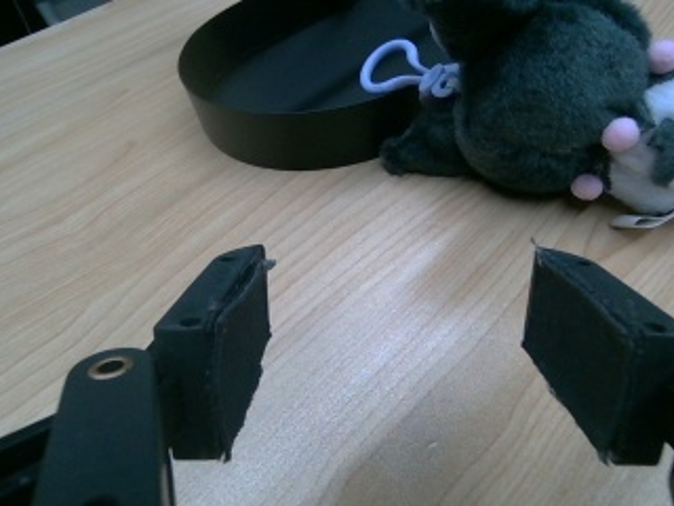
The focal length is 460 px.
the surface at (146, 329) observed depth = 6.8 in.
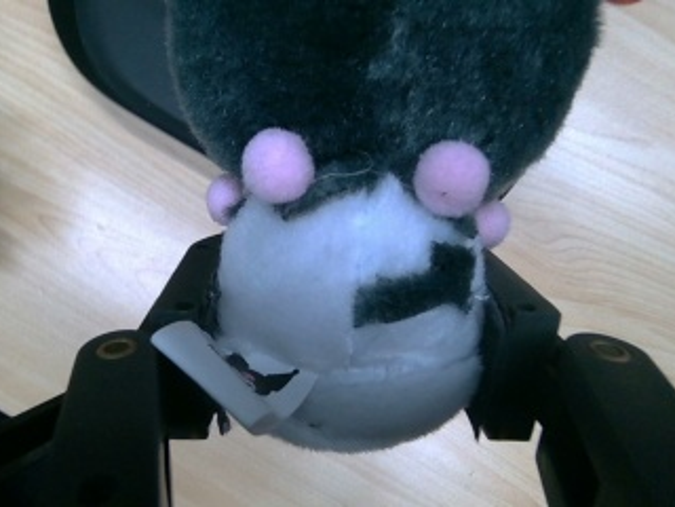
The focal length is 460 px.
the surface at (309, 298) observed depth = 2.6 in.
